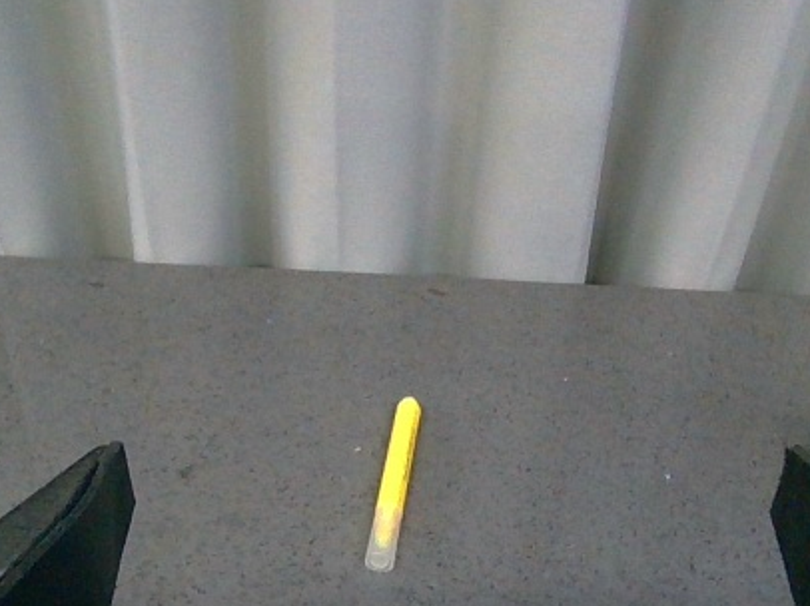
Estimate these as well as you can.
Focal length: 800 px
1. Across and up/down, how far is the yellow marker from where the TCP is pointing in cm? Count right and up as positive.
(+0, -25)
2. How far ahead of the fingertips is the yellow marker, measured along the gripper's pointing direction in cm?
23
